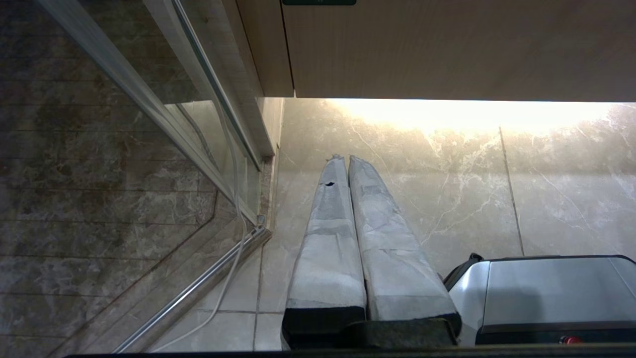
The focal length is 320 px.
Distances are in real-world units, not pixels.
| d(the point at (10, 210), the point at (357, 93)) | 73.3 centimeters |
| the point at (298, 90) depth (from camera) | 53.0 centimeters |
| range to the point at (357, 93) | 52.5 centimeters |
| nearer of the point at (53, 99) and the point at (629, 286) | The point at (629, 286) |
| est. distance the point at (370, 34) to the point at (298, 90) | 15.9 centimeters |
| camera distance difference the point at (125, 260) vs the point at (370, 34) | 19.4 centimeters |
